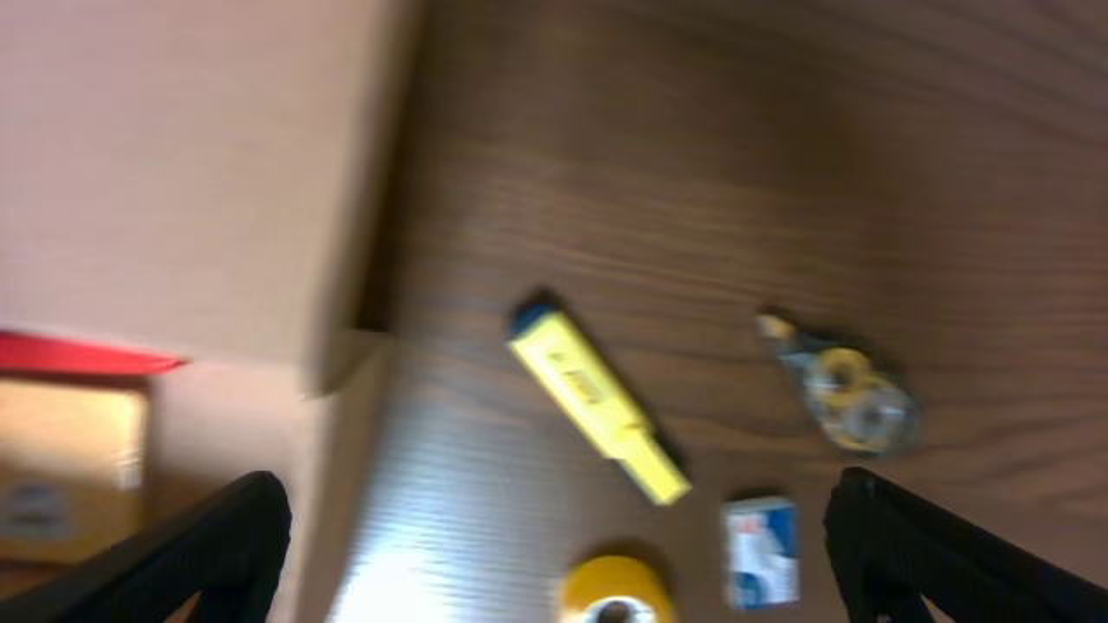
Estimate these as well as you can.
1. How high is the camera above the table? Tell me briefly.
It's 26 centimetres up.
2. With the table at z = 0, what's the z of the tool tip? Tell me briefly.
The drop is 17 centimetres.
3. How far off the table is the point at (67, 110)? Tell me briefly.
It's 9 centimetres up.
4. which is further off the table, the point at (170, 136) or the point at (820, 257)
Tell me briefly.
The point at (170, 136) is higher.
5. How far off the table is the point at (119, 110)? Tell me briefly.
It's 9 centimetres up.
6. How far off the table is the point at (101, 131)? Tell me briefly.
Its height is 9 centimetres.
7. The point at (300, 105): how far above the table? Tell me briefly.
It's 9 centimetres up.
